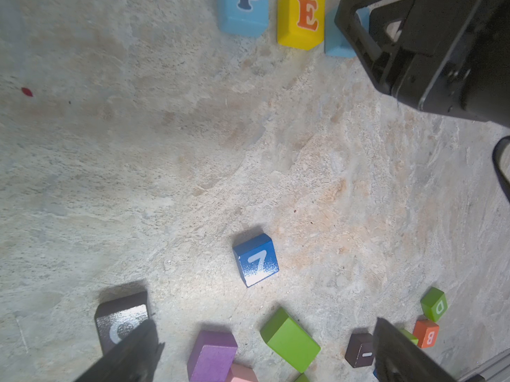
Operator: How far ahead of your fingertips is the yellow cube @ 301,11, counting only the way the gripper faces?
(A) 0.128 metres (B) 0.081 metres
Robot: (A)
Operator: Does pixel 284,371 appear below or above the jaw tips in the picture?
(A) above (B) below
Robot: (B)
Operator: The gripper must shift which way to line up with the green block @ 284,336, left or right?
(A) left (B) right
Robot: (B)
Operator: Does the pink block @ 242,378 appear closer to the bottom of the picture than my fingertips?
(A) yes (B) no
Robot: (A)
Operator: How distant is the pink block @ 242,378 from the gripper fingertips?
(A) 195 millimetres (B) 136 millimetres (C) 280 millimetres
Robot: (B)
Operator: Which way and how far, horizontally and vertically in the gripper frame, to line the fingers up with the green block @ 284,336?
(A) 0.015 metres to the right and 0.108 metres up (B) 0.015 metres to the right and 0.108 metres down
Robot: (B)
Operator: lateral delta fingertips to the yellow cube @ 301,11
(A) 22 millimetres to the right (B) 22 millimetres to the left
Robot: (A)
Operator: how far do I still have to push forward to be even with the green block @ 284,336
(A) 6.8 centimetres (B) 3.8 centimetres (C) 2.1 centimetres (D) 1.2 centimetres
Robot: (A)
